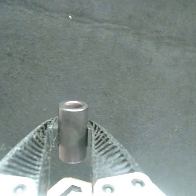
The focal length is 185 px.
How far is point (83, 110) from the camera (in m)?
0.119
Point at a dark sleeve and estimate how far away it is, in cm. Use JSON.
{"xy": [73, 131], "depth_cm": 12.0}
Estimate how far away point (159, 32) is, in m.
0.245
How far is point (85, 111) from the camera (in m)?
0.121
